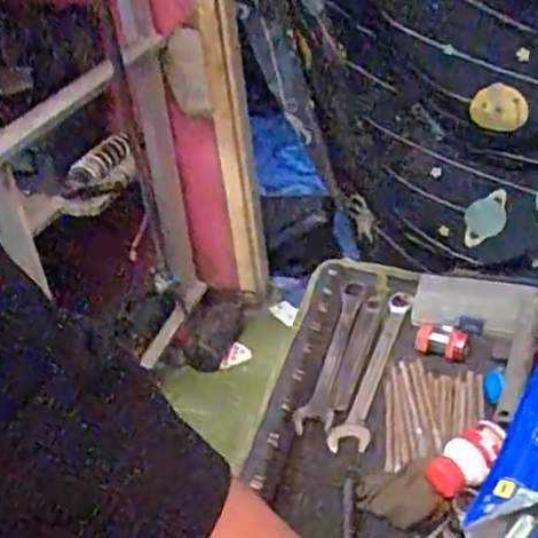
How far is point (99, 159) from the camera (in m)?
1.619
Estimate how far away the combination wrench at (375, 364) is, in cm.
76.0
